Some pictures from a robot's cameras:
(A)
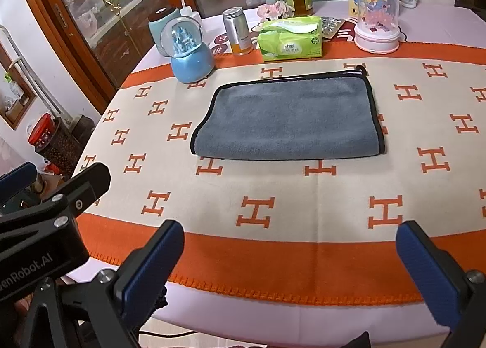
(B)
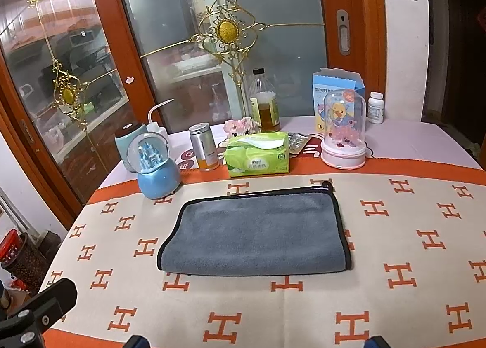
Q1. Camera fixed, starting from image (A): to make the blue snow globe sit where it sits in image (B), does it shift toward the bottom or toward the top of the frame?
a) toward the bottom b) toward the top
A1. a

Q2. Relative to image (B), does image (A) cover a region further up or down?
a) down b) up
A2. a

